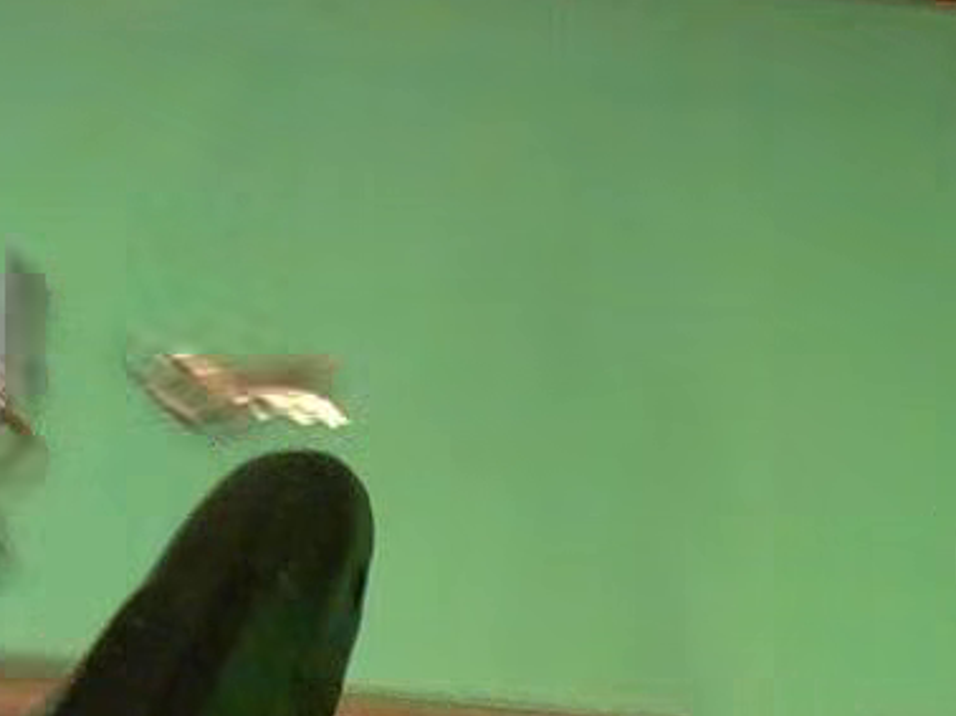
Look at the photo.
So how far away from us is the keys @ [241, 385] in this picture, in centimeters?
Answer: Around 30.4 centimeters
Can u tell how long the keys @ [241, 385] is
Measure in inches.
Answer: Around 2.0 inches
